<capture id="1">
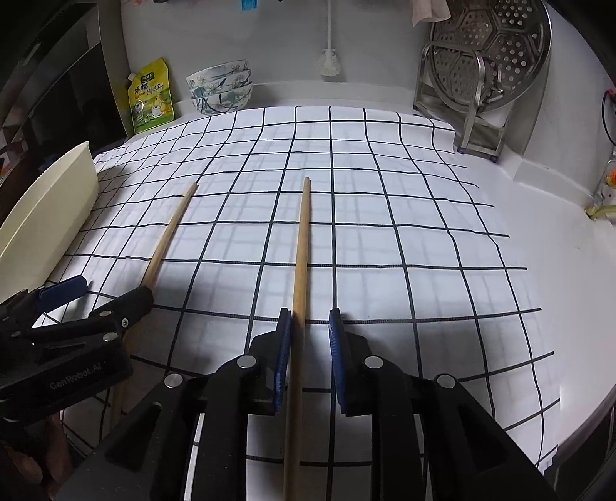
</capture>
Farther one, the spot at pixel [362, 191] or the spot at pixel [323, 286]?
The spot at pixel [362, 191]

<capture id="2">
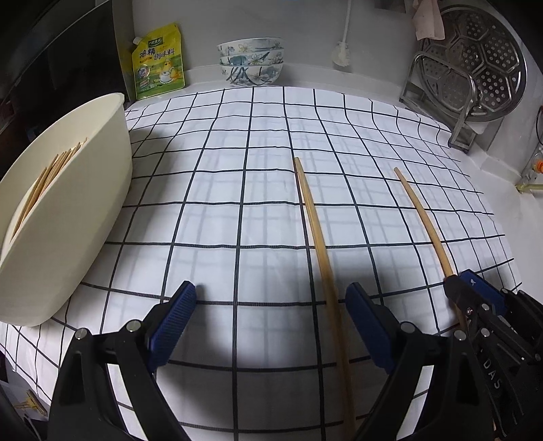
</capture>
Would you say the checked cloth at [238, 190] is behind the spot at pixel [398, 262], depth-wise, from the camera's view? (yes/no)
Yes

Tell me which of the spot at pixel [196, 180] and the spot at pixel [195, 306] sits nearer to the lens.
The spot at pixel [195, 306]

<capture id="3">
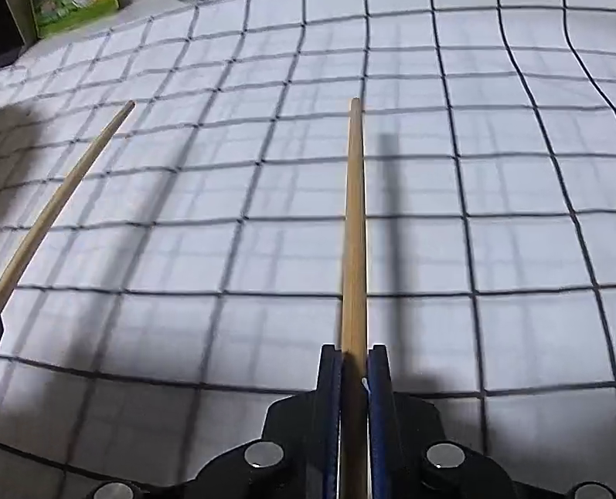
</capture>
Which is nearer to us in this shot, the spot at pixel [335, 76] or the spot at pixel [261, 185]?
The spot at pixel [261, 185]

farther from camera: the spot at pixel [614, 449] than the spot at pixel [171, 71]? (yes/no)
No

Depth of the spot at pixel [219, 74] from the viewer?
Approximately 12.0 in

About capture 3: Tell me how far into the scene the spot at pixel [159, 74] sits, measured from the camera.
Approximately 12.8 in

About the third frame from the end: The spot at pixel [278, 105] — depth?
Approximately 15.3 in

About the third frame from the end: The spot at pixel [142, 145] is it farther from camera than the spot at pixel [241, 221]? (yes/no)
Yes

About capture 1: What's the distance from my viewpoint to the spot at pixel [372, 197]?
Approximately 7.6 in

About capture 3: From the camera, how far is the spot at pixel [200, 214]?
Approximately 8.4 in

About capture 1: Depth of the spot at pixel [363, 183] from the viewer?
Approximately 8.1 in

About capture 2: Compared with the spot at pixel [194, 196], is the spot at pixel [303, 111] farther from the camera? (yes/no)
Yes

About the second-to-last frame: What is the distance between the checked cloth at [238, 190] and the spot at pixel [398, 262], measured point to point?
Approximately 5.5 in

